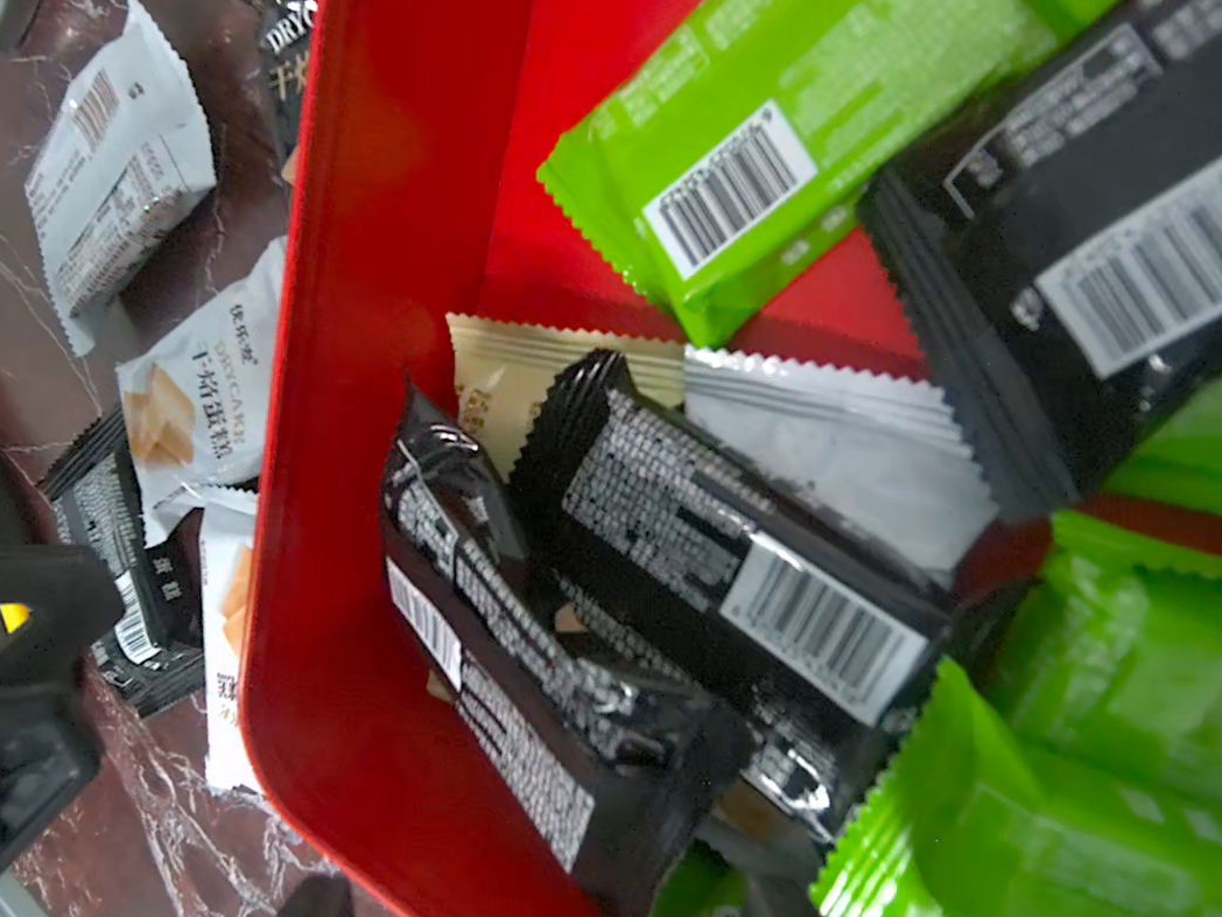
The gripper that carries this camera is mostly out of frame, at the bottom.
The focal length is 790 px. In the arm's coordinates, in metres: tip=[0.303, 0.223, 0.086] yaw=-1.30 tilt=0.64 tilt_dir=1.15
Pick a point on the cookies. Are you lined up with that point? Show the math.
Cookies: pixel (725, 552)
Going straight down, the gripper lands at: (623, 829)
Gap right in the image ≈ 0.008 m
Gap up in the image ≈ 0.035 m
Image right, in the arm's axes = (cos(yaw), sin(yaw)) = (cos(-1.30), sin(-1.30)) = (0.267, -0.964)
Image up, in the arm's axes = (-sin(yaw), cos(yaw)) = (0.964, 0.267)
Move = gap right × image right + gap up × image up = 0.008 × (0.267, -0.964) + 0.035 × (0.964, 0.267) = (0.036, 0.002) m
New position = tip + move = (0.303, 0.223) + (0.036, 0.002) = (0.339, 0.225) m
Distance to move = √(0.036² + 0.002²) = 0.036 m
Lined up (within 0.02 m)? 0.036 ≥ 0.02, so no
